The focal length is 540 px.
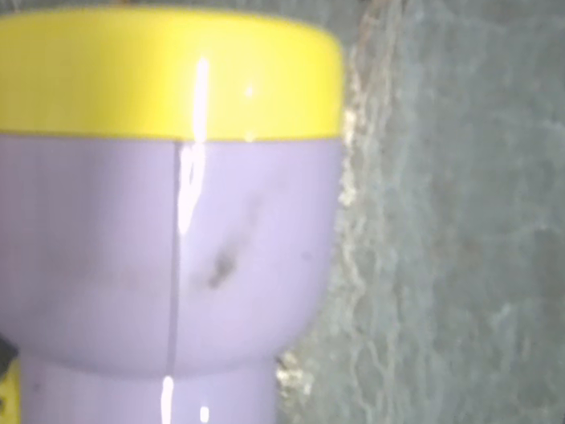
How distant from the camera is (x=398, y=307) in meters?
0.105

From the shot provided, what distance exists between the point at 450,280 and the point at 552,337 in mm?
22

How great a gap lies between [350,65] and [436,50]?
0.015 m

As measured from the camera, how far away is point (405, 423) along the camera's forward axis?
0.109 m

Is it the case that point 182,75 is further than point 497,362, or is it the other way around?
point 497,362

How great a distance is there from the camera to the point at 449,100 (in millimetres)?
104

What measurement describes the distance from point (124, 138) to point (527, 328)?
0.088 meters

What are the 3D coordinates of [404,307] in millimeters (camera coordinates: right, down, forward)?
(20, 16, 106)

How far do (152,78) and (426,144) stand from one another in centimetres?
6.2

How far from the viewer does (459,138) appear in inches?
4.14

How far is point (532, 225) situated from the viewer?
11.1 cm

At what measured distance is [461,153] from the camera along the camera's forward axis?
106 millimetres

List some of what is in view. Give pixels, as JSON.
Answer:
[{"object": "lilac flashlight", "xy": [151, 290]}]

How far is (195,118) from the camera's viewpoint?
56 millimetres

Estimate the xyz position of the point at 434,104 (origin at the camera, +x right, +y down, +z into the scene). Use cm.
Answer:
(2.5, -1.8, 10.3)

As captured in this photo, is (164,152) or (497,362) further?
(497,362)

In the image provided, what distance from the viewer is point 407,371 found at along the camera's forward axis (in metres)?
0.107
